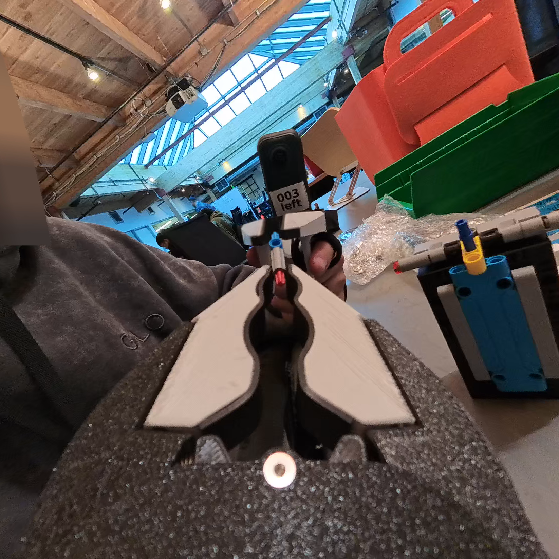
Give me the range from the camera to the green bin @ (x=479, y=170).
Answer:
Roughly 40.0 centimeters from the viewpoint.
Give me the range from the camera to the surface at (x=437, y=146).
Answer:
Roughly 57.1 centimeters from the viewpoint.
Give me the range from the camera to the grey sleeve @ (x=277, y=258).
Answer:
Roughly 14.2 centimeters from the viewpoint.
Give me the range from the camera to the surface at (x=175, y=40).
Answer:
Roughly 427.3 centimeters from the viewpoint.
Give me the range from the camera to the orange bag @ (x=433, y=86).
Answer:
Roughly 55.0 centimeters from the viewpoint.
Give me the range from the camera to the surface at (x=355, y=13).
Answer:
Roughly 527.1 centimeters from the viewpoint.
